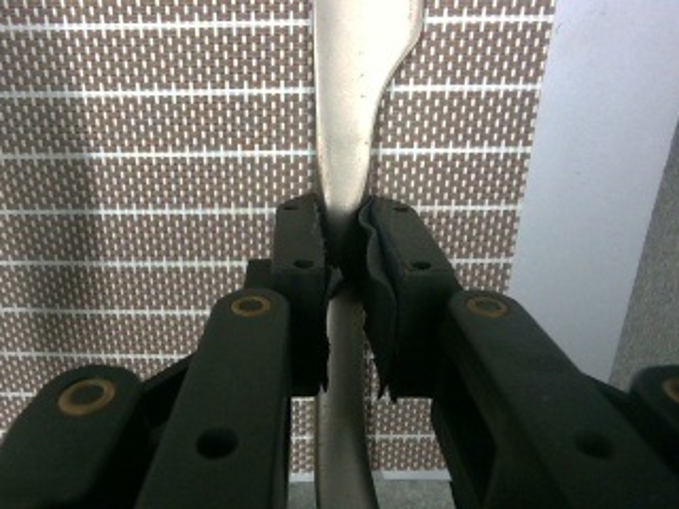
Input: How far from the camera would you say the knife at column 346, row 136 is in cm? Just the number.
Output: 9
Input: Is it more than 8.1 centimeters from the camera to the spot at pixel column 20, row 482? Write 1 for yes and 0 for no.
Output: 0
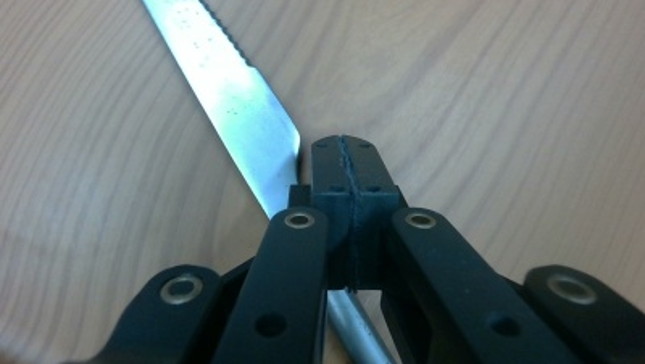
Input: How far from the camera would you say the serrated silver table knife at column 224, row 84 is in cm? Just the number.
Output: 11
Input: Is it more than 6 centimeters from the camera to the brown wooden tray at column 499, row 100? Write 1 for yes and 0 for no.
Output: 1
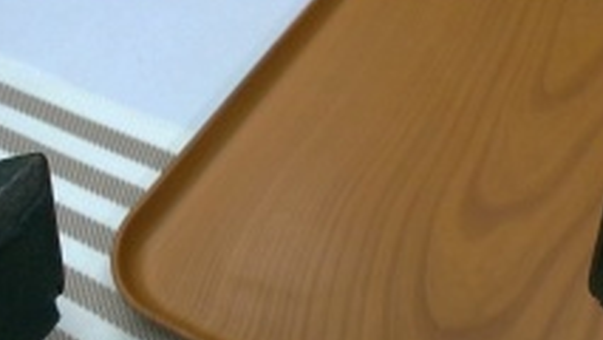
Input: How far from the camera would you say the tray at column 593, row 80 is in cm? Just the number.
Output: 28
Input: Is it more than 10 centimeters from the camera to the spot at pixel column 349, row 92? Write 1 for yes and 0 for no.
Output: 1
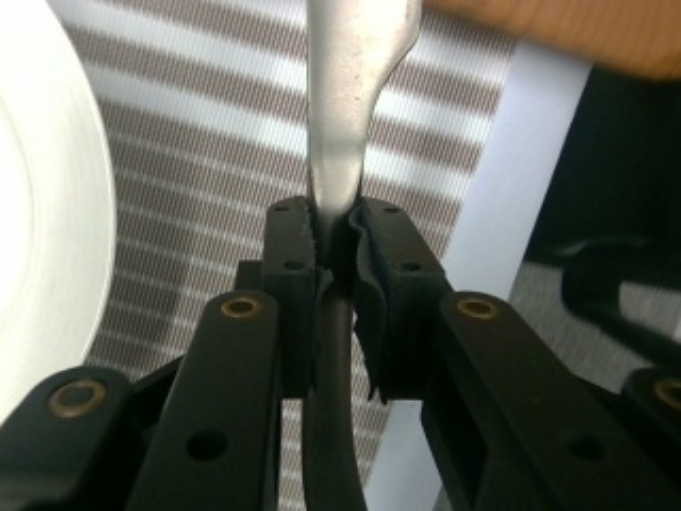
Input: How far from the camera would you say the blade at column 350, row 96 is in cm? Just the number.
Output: 9
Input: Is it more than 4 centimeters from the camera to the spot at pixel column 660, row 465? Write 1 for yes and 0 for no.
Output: 1
